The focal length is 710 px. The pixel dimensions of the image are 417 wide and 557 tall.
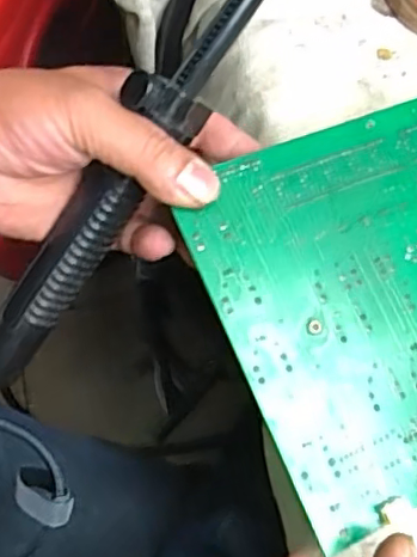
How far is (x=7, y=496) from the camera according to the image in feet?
1.391

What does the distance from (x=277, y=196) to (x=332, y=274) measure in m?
0.041

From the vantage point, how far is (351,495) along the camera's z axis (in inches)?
11.03

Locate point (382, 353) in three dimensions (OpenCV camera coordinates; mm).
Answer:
(73, 31, 297)

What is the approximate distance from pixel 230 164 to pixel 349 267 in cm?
6.8

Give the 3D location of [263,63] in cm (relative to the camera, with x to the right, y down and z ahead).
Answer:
(2.9, -11.4, 36.9)

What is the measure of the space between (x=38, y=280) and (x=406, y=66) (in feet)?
0.722

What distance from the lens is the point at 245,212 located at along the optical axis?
302 millimetres

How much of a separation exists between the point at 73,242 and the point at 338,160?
0.125 metres

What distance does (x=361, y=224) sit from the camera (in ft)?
1.029

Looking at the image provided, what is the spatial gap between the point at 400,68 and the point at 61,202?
192 millimetres

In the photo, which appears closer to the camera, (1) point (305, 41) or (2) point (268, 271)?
(2) point (268, 271)

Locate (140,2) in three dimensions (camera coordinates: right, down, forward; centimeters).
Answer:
(-3.9, -15.7, 39.3)

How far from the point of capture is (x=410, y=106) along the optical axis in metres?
0.335

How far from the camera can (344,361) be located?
0.293m

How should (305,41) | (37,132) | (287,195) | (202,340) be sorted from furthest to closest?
1. (202,340)
2. (305,41)
3. (287,195)
4. (37,132)

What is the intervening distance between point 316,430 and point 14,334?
14.5 centimetres

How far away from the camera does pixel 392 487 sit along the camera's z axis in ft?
0.933

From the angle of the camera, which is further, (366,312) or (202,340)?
(202,340)

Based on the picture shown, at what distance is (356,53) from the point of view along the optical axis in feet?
1.214

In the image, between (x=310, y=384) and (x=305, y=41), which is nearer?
(x=310, y=384)

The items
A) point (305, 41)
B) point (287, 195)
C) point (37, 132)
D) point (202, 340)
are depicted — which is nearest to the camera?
point (37, 132)

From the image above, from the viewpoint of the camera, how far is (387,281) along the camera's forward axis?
308mm
